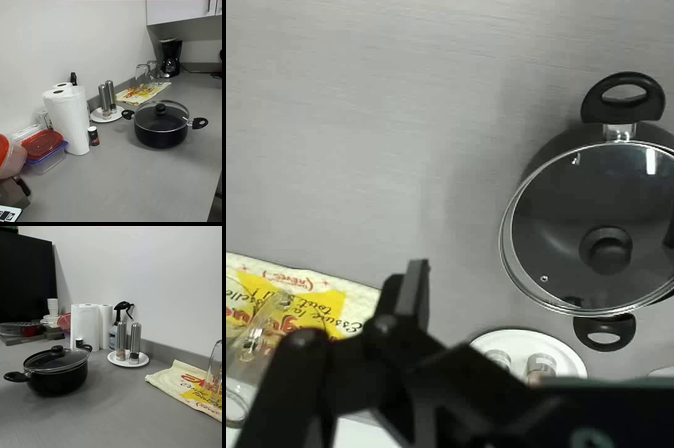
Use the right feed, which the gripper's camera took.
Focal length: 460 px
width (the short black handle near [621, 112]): 53 millimeters.
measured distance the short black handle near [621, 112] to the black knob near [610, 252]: 152 millimeters.
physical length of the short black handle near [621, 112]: 80 millimeters.
